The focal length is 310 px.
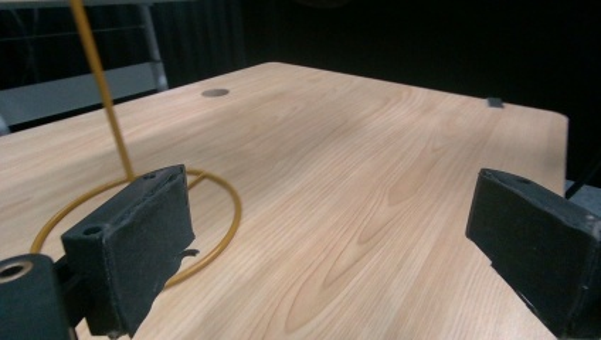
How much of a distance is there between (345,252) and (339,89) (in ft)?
1.328

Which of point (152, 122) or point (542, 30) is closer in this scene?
point (152, 122)

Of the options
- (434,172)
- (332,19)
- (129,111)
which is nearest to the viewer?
(434,172)

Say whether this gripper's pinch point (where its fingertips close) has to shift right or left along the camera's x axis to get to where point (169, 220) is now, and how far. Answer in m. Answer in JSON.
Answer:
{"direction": "left", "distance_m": 0.044}

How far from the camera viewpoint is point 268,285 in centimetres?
20.6

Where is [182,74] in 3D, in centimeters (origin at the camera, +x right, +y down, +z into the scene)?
(-90.3, -73.3, 233.5)

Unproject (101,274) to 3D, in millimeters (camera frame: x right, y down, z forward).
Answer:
(-39, 20, 60)

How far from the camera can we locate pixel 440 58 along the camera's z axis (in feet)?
3.337

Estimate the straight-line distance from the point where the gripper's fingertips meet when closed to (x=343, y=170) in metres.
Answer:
0.218

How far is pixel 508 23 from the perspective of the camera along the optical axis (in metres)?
0.846

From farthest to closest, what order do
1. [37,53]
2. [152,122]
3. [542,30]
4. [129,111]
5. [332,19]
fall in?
[37,53] > [332,19] > [542,30] > [129,111] > [152,122]

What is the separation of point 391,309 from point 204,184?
205 mm

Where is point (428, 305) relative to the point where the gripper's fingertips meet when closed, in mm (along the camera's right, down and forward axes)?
(71, 77, 78)

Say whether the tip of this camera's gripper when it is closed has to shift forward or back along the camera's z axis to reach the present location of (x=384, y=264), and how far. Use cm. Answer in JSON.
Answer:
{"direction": "forward", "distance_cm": 10.6}

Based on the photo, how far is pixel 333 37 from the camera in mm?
1313

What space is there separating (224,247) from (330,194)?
0.110m

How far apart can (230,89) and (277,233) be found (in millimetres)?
403

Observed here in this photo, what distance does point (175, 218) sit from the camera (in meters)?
0.084

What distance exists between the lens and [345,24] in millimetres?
1253

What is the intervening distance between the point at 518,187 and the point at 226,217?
0.224 metres

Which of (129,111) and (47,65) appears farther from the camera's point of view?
(47,65)

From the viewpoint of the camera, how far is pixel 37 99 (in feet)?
4.631

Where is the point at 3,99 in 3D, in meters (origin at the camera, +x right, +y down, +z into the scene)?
(-1.281, -0.305, 1.320)

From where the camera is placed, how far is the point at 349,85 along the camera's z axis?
595 millimetres

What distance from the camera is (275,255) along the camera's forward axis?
228 millimetres

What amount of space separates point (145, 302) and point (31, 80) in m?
2.024

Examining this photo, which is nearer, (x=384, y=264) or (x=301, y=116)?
(x=384, y=264)
